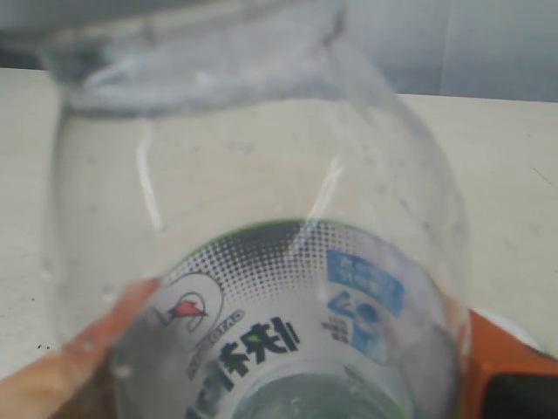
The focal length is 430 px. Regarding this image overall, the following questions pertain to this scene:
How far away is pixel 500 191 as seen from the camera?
0.34 meters

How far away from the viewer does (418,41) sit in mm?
505

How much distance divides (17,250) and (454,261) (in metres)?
0.32

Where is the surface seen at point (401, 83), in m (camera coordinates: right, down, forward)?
(0.155, -0.135, 0.540)

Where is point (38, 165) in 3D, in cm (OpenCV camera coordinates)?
(-23.6, -2.6, 42.8)

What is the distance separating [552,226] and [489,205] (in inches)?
1.68

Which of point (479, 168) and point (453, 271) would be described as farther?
point (479, 168)

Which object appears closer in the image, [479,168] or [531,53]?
[479,168]

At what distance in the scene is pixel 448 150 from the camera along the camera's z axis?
1.307 ft

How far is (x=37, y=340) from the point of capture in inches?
10.22

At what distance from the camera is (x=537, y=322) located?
24.6cm

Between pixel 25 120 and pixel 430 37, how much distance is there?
0.48m

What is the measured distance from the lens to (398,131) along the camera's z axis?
0.43 meters

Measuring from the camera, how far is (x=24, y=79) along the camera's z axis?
2.060ft

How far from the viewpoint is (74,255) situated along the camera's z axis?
316 millimetres

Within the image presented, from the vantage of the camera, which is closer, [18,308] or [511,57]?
[18,308]

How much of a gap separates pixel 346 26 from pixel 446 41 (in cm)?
11.6

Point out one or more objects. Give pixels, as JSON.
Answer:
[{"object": "clear bottle", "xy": [262, 219]}]
